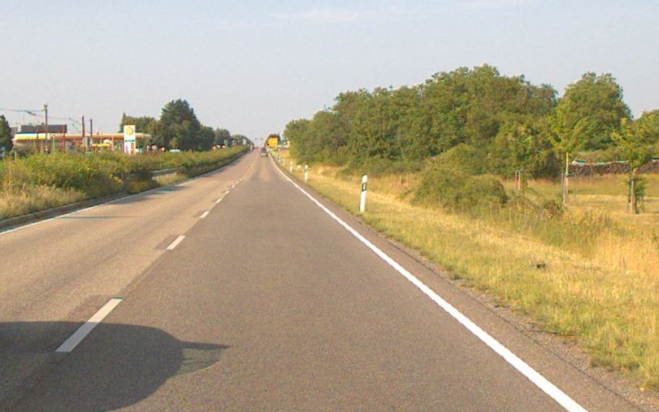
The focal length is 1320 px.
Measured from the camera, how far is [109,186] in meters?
48.9

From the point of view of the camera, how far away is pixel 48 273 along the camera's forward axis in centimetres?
1753

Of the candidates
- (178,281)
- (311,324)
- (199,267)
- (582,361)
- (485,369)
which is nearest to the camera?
(485,369)

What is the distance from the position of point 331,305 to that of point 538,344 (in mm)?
3265

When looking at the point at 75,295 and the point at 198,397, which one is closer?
the point at 198,397

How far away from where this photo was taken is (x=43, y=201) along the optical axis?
115ft

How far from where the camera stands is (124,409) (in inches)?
320

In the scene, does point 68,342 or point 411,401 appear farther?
point 68,342

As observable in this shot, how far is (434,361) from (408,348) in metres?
0.67

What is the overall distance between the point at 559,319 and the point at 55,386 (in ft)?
18.3

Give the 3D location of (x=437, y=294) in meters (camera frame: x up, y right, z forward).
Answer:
(-0.99, 1.26, 15.54)

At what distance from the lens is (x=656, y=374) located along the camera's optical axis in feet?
31.4

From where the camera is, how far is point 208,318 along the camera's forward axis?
12.9 meters

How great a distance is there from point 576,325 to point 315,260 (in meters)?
7.74

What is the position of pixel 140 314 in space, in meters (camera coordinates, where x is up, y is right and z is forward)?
(-1.03, -1.88, 13.08)

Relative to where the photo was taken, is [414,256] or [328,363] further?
[414,256]

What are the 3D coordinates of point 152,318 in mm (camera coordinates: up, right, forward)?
(-1037, -1711, 12691)

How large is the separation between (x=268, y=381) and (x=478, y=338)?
9.96ft

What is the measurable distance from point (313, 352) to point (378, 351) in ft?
1.73

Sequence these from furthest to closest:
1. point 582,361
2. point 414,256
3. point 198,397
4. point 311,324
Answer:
point 414,256 → point 311,324 → point 582,361 → point 198,397

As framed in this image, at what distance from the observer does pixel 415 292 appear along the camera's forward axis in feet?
50.9

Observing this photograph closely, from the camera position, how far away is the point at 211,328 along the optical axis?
12.1m

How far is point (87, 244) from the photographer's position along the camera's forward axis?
23384 millimetres
